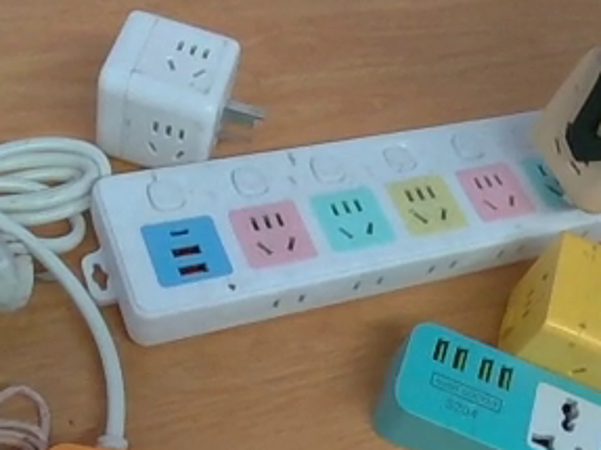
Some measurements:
<question>What is the true 3D distance from the yellow cube near (587, 317) to the white cube near (166, 86)? Report lengths in centimetres. Answer in a sentence.</question>
<answer>They're about 21.5 cm apart.</answer>
<question>From this vantage point, how far off is the white cube near (166, 86)? Report lengths in centimetres. Answer in a sentence.</question>
<answer>I'd estimate 38.6 cm.</answer>
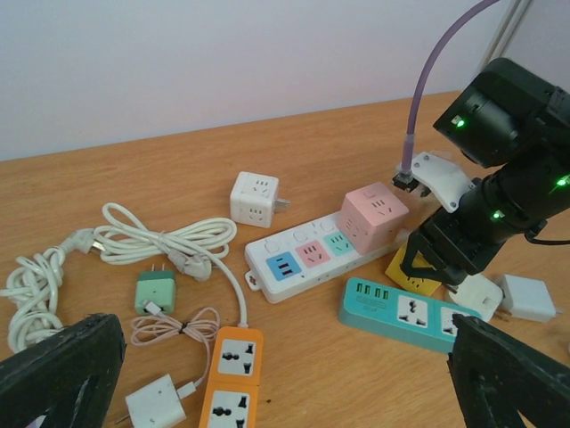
<question>What is the true 3D distance from the orange power strip near (233, 375) to the spot at pixel (96, 235)? Report lengths in centimetres. Answer in a sentence.</question>
<answer>They're about 24.1 cm apart.</answer>
<question>From this vantage point, how far off is the orange power strip near (233, 375)? Report lengths in centimetres. Answer in a sentence.</question>
<answer>I'd estimate 33.3 cm.</answer>
